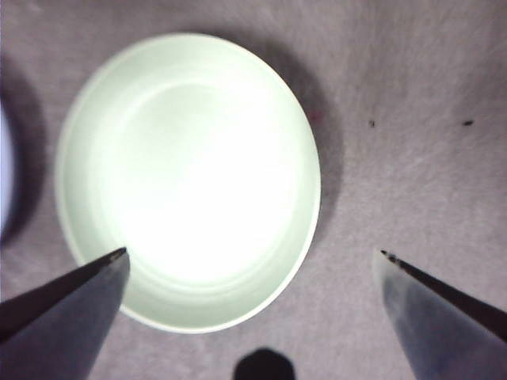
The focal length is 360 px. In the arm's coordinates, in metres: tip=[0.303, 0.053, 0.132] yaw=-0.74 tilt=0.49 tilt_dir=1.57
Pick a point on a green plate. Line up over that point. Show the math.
Green plate: at (190, 178)
Spot straight below the gripper: (320, 231)
Offset right in the image ≈ -0.098 m
Offset up in the image ≈ 0.034 m
Image right, in the arm's axes = (cos(yaw), sin(yaw)) = (cos(-0.74), sin(-0.74)) = (0.738, -0.674)
Image up, in the arm's axes = (-sin(yaw), cos(yaw)) = (0.674, 0.738)
Move = offset right · image right + offset up · image up = -0.098 · (0.738, -0.674) + 0.034 · (0.674, 0.738) = (-0.049, 0.091) m
Target = tip + move = (0.303, 0.053) + (-0.049, 0.091) = (0.254, 0.144) m
Distance to move = √((-0.049)² + 0.091²) = 0.103 m
Already lined up (within 0.02 m)? 0.103 ≥ 0.02, so no
